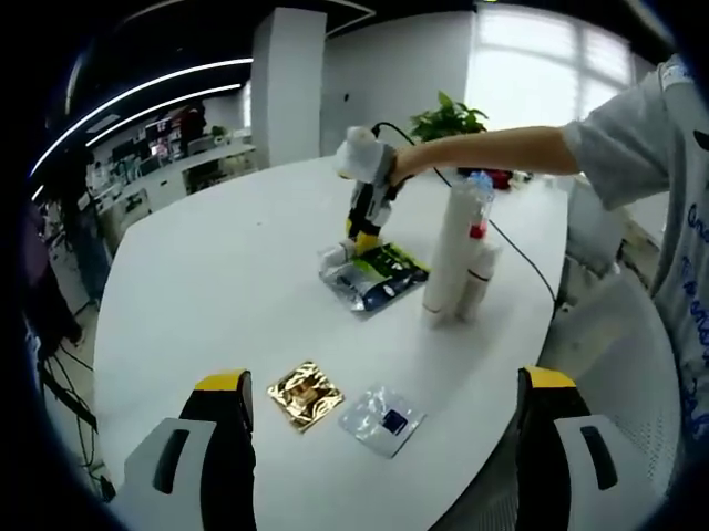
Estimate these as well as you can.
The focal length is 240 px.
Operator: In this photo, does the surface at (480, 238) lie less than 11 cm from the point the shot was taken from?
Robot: No
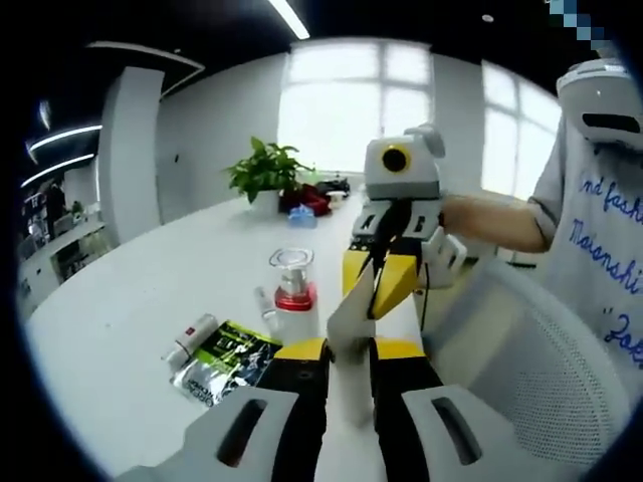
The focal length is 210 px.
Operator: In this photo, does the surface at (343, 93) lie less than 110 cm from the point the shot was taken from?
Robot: No
